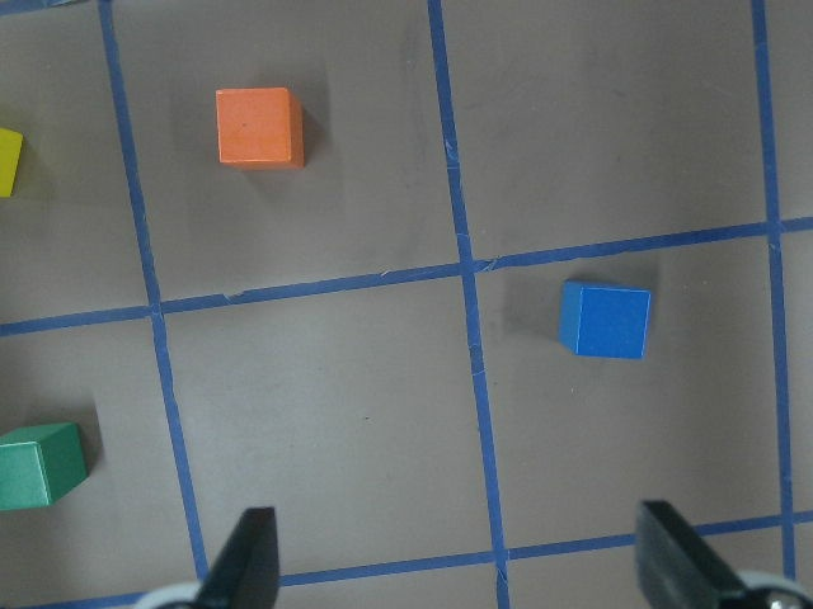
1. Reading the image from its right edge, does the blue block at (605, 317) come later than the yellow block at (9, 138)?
No.
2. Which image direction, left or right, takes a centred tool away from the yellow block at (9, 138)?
Right.
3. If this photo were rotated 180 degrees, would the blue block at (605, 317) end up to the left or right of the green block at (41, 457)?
Left.
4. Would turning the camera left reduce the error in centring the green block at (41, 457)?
Yes.
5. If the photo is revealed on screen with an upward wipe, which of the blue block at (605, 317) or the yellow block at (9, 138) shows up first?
The blue block.
